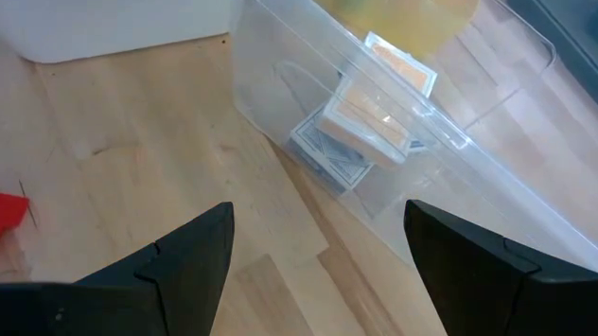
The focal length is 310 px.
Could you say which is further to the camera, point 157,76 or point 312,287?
point 157,76

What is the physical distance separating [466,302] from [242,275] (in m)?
0.166

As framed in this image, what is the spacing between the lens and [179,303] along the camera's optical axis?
67mm

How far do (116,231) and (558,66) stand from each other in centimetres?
52.5

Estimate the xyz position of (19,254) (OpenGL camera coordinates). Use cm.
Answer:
(-17.2, -5.3, -18.8)

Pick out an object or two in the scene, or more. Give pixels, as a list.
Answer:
- clear box (441, 140)

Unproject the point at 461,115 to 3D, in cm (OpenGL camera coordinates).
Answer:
(17.0, 5.5, -32.3)

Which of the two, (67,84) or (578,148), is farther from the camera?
(578,148)

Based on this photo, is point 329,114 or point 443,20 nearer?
point 329,114

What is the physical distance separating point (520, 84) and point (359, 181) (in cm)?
26.4

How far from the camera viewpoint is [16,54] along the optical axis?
0.752 feet

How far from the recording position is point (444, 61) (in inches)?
13.53

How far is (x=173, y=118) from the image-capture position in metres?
0.243

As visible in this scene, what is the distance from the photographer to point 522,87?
1.192 ft

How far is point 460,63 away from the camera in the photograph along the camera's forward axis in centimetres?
34.9

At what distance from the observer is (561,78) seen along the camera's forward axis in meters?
0.390

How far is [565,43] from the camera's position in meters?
0.396

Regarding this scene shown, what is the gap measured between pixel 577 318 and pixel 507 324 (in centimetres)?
1.7
